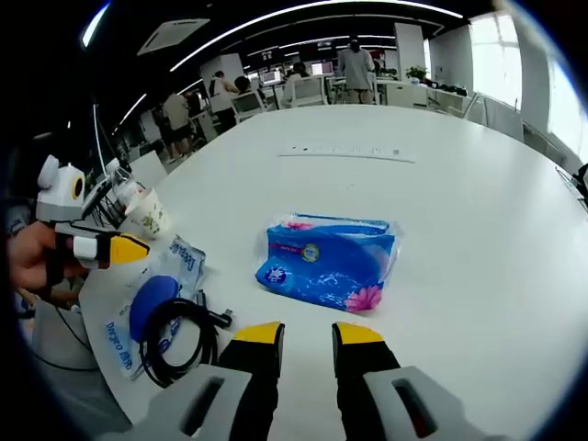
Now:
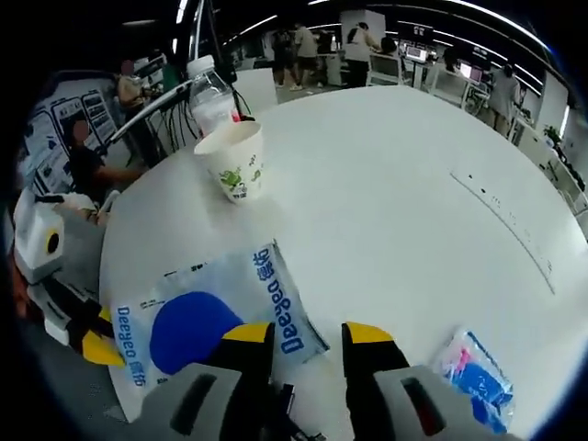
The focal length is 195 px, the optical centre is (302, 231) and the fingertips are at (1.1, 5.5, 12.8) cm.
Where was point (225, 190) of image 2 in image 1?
[147, 231]
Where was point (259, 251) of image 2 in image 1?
[171, 244]
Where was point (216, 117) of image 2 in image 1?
[130, 193]
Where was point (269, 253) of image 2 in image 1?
[175, 241]
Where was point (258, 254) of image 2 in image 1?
[171, 245]
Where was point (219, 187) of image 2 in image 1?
[143, 231]
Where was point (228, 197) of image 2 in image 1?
[150, 236]
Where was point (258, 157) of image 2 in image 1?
[157, 204]
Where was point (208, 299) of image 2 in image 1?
[153, 279]
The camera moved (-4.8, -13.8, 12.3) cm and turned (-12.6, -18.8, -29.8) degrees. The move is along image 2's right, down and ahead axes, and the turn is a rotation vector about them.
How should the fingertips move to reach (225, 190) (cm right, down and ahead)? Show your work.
Match in image 1: (147, 231)
Lens distortion: too large to triangulate
Estimated depth ≈ 20.8 cm
Right of the camera ≈ -8.9 cm
Down from the camera ≈ -4.7 cm
Offset = (right, down, depth) − fingertips = (-8.9, -4.7, 20.8) − (1.1, 5.5, 12.8) = (-10.0, -10.2, 8.0) cm
Is that point where the fingertips would close? no
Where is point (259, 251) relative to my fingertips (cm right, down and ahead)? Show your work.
Match in image 1: (171, 244)
Lens distortion: too large to triangulate
Estimated depth ≈ 17.0 cm
Right of the camera = (x − centre x) × depth / focal length = (259 − 302) × 17.0 / 195 = -3.7 cm
Down from the camera = (y − centre y) × depth / focal length = (251 − 231) × 17.0 / 195 = 1.7 cm
Offset = (right, down, depth) − fingertips = (-3.7, 1.7, 17.0) − (1.1, 5.5, 12.8) = (-4.8, -3.8, 4.2) cm
Is that point where the fingertips would close? no
